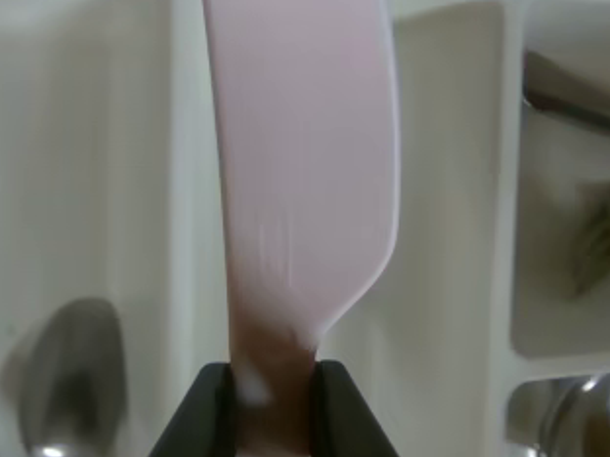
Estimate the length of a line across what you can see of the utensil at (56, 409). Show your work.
True span ≈ 2.9 cm
Edge pixels: (20, 409), (124, 409)
Apparent span = 124 - 20 = 104 px
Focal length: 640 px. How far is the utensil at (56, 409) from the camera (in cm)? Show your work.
Depth = focal length · true span / apparent span = 640 · 2.9 / 104 = 17.8 cm
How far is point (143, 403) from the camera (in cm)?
17.9
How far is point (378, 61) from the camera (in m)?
0.084
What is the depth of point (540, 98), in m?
0.211
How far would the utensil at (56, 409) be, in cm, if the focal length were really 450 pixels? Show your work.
Depth = focal length · true span / apparent span = 450 · 2.9 / 104 = 12.5 cm
